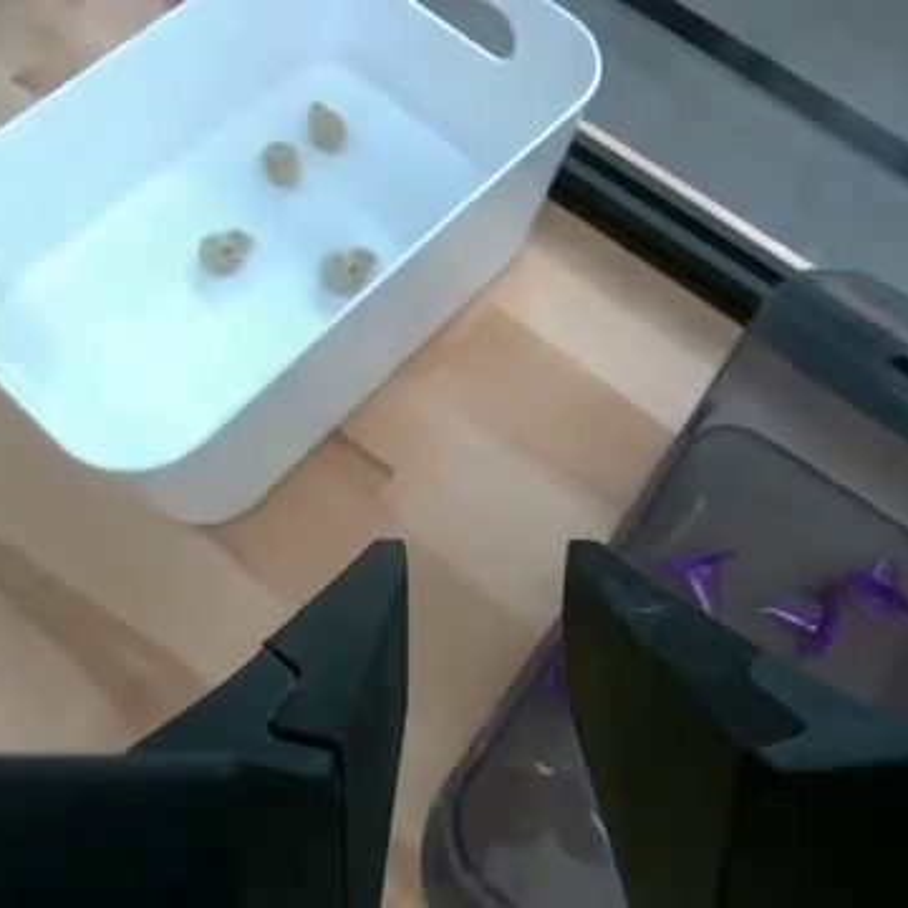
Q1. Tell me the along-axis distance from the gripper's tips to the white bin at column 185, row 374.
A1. ~17.9 cm

